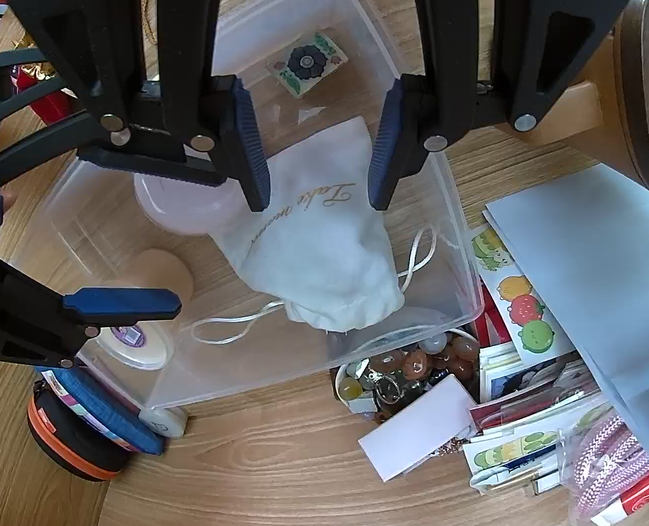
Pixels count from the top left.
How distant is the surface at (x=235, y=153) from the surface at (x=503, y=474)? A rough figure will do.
0.18 m.

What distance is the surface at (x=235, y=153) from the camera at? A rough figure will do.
0.08 m.

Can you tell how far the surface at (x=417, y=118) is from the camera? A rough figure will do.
0.07 m.

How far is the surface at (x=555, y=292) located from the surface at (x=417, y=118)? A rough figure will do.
0.10 m.

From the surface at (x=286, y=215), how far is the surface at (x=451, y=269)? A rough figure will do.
0.09 m.

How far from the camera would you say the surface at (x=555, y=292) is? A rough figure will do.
0.11 m.

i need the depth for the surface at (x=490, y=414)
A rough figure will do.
0.12 m.

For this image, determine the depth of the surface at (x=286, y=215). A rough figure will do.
0.14 m.

